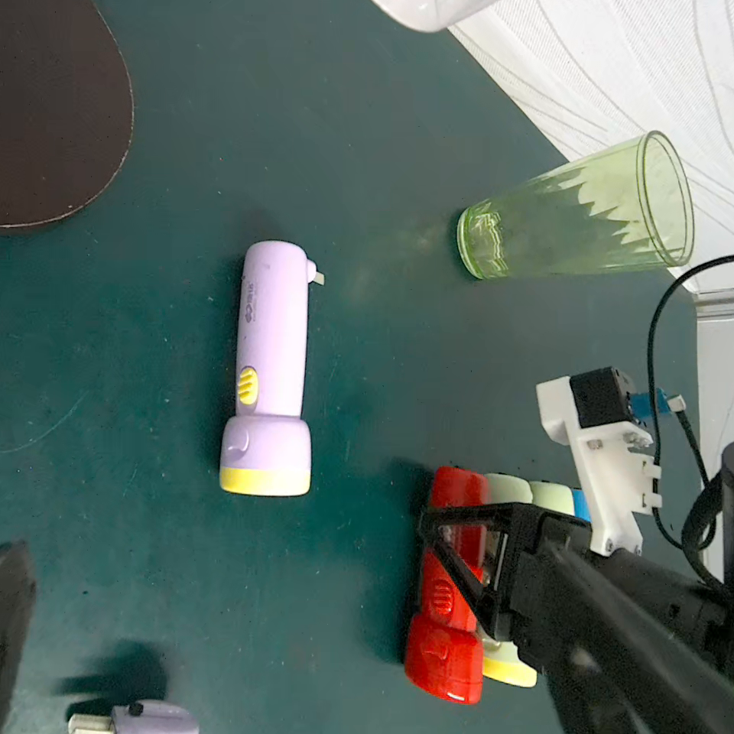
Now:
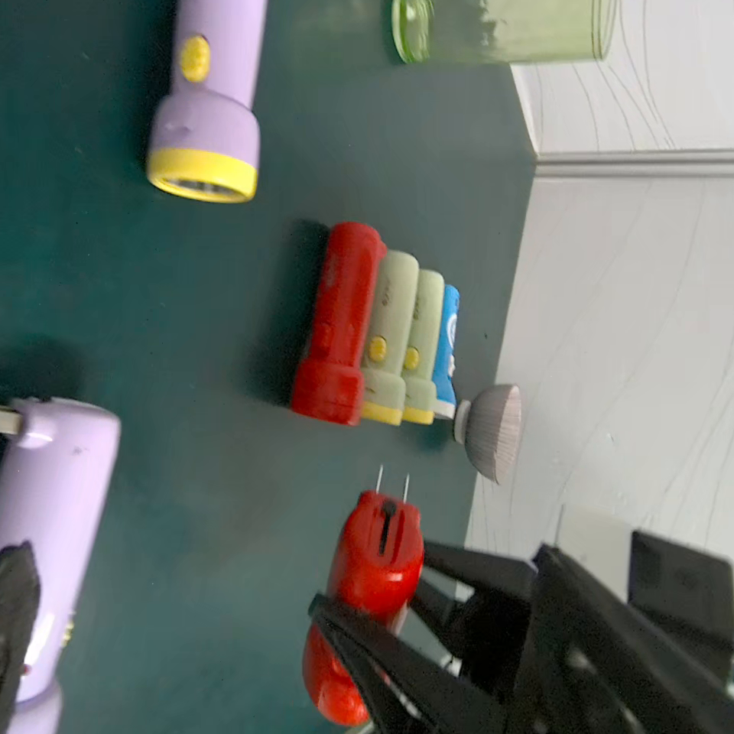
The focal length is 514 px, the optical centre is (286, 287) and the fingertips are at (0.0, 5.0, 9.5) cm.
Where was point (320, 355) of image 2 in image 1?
[428, 615]
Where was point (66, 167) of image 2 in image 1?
[155, 494]
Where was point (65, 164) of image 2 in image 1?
[154, 491]
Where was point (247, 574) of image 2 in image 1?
out of view
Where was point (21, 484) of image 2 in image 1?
out of view
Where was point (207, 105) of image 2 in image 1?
[257, 428]
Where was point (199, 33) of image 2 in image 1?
[249, 366]
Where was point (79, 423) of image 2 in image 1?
out of view
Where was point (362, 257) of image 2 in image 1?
[457, 500]
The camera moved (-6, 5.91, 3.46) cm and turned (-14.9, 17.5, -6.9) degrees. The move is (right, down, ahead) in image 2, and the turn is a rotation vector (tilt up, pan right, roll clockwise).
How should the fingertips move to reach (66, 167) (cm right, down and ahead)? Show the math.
Match in image 1: (155, 494)
Lens distortion: small, but non-square pixels can throw off triangulation
Depth ≈ 19.5 cm
Right of the camera ≈ -8.3 cm
Down from the camera ≈ -4.2 cm
From the fingertips = (right, down, depth) - fingertips = (-8.3, -4.2, 19.5) - (0.0, 5.0, 9.5) = (-8.3, -9.2, 10.0) cm
Between the fingers? no
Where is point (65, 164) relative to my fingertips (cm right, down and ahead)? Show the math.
Match in image 1: (154, 491)
Lens distortion: small, but non-square pixels can throw off triangulation
Depth ≈ 19.5 cm
Right of the camera ≈ -8.4 cm
Down from the camera ≈ -4.4 cm
From the fingertips = (right, down, depth) - fingertips = (-8.4, -4.4, 19.5) - (0.0, 5.0, 9.5) = (-8.4, -9.4, 10.0) cm
Between the fingers? no
